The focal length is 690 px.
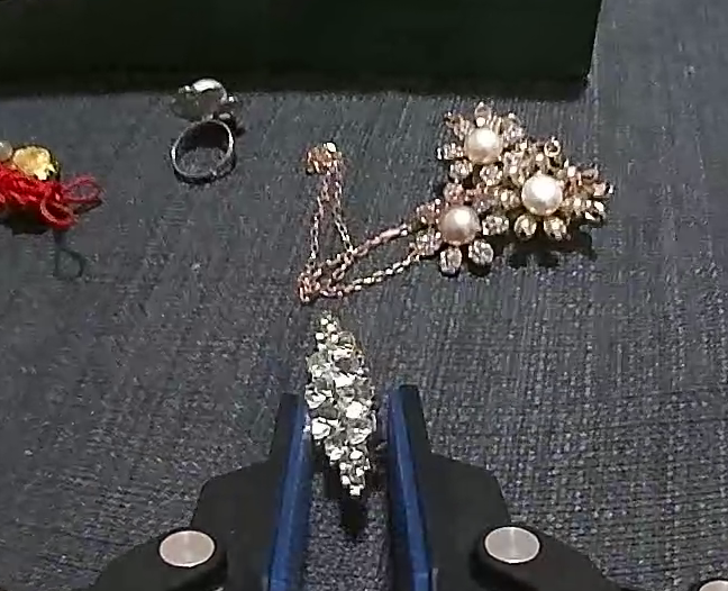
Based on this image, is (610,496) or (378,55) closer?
(610,496)

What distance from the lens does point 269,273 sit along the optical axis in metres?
0.162

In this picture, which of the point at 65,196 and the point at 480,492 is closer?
the point at 480,492

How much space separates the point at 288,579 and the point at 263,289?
0.089 metres

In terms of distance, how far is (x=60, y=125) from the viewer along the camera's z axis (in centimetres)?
20.4

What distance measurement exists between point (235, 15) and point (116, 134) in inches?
2.03

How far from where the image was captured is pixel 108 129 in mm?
200

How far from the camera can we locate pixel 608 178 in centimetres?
17.0

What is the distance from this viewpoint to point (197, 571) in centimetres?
7.4

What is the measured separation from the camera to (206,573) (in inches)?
2.93

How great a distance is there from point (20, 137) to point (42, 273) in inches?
2.55

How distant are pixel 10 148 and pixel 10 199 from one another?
0.115 feet

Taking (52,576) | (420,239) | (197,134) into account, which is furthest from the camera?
(197,134)

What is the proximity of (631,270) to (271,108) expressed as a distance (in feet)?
0.368

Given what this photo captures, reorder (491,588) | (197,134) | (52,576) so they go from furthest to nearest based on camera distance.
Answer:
1. (197,134)
2. (52,576)
3. (491,588)

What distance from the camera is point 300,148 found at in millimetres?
186

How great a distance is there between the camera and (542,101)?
0.189 m

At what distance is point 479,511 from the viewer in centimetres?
8.8

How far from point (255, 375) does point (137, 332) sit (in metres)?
0.032

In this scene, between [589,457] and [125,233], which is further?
[125,233]

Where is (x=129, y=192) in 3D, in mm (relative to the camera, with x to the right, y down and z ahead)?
(-65, -28, 182)

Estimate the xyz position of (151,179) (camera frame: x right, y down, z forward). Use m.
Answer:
(-0.060, -0.032, 0.185)

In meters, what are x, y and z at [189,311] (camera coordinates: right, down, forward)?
(-0.040, 0.004, 0.157)
